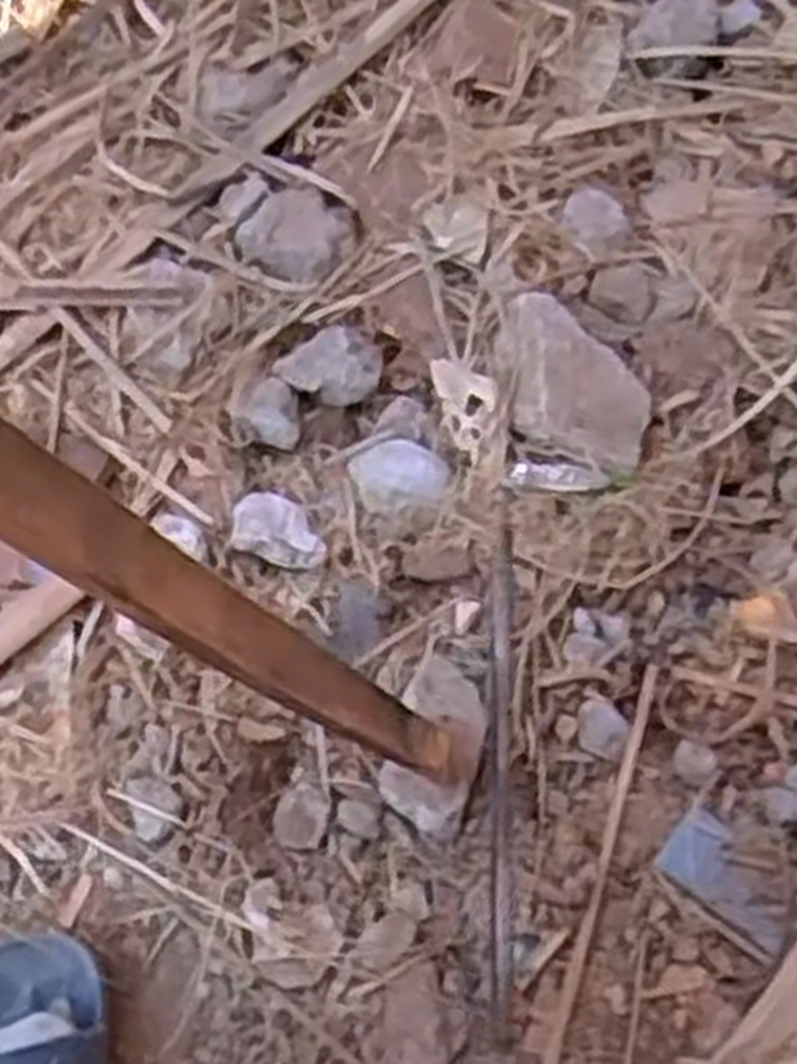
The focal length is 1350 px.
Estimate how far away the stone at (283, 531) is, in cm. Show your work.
Endpoints: (231, 512), (327, 551)
Actual span ≈ 5.4 cm
Apparent span = √((327 - 231)² + (551 - 512)²) = 104 px
Depth = focal length · actual span / apparent span = 1350 · 5.4 / 104 = 70.1 cm
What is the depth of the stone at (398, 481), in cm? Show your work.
Endpoints: (348, 474), (450, 474)
Actual span ≈ 5.3 cm
Apparent span = 450 - 348 = 102 px
Depth = focal length · actual span / apparent span = 1350 · 5.3 / 102 = 70.1 cm
